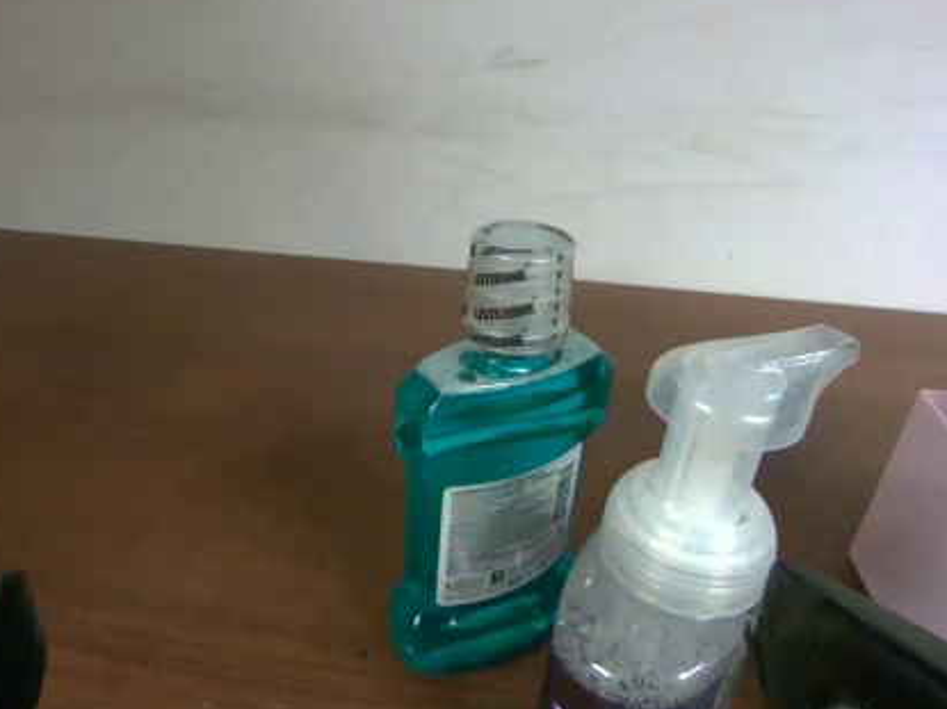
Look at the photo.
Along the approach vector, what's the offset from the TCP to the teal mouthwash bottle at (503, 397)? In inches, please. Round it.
5 inches

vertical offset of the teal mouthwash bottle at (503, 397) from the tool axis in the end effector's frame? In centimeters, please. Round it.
down by 4 centimeters

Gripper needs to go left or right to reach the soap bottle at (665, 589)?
right

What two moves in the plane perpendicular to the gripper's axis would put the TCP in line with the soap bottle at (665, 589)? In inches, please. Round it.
right by 2 inches / down by 2 inches

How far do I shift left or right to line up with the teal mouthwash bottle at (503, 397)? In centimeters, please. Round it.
right by 3 centimeters

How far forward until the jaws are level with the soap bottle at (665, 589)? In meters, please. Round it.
0.06 meters

